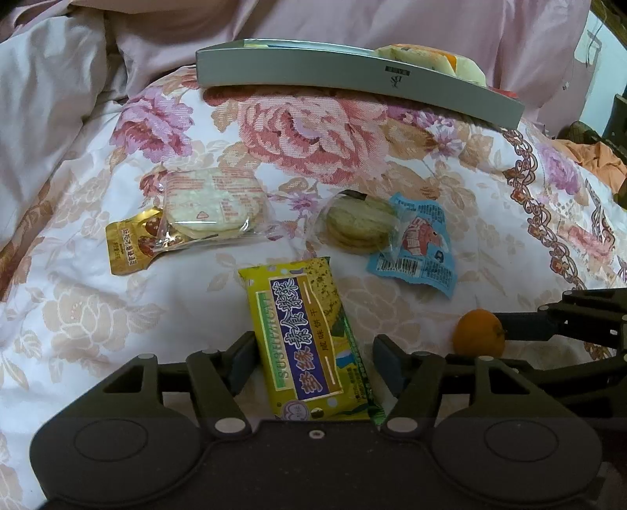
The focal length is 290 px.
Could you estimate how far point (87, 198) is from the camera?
21.2cm

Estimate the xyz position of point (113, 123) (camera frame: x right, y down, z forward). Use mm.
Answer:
(-235, -169, 246)

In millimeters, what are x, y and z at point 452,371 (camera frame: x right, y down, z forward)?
(46, 34, 88)

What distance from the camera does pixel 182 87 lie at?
0.239m

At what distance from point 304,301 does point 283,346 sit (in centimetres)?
2.7

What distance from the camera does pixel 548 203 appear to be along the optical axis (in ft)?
0.954

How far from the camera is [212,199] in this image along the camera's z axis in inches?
7.11

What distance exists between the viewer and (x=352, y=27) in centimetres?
40.6

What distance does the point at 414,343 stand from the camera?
0.545ft

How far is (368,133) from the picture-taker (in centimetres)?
26.6

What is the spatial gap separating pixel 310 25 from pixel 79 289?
553 mm

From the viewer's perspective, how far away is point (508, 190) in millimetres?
279

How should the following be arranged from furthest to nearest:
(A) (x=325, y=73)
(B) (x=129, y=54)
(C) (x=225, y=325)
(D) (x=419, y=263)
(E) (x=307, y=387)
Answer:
1. (B) (x=129, y=54)
2. (A) (x=325, y=73)
3. (D) (x=419, y=263)
4. (C) (x=225, y=325)
5. (E) (x=307, y=387)

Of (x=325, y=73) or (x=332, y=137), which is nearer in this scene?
(x=325, y=73)

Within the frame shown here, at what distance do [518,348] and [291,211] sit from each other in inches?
7.79

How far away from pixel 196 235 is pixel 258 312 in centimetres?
6.4

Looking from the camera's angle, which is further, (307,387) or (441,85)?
(441,85)

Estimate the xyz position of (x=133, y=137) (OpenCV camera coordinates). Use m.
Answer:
(-0.179, -0.130, 0.224)

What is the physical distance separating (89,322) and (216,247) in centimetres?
9.8

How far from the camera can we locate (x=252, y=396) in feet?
0.438

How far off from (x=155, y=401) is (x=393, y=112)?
0.967 feet

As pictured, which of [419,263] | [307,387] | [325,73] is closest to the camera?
[307,387]

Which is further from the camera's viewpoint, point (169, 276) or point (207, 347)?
point (169, 276)
